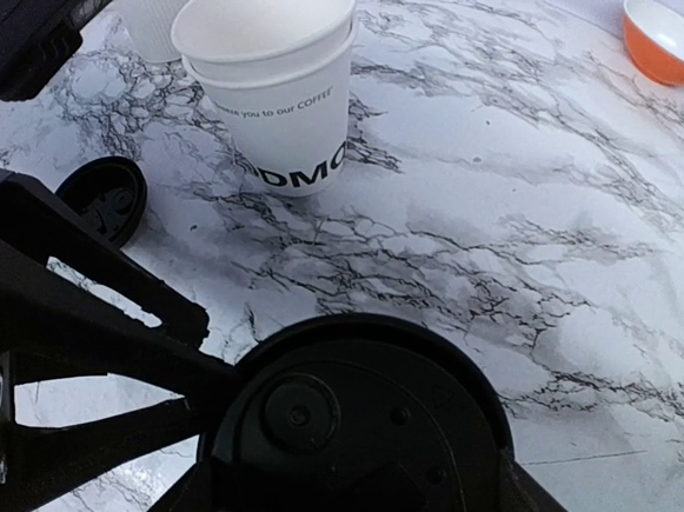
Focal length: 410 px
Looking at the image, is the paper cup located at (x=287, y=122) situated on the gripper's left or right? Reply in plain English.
Hmm, left.
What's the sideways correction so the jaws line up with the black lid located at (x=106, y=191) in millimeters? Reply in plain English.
My estimate is 186mm left.
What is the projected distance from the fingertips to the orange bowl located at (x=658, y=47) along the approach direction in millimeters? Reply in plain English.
254mm ahead.
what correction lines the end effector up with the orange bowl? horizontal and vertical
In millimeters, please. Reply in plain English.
283mm right and 167mm up should do it.
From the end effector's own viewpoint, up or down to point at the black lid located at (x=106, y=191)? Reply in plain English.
Up, toward the black lid located at (x=106, y=191).
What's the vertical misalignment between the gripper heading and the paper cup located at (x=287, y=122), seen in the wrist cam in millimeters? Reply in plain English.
A correction of 74mm up.
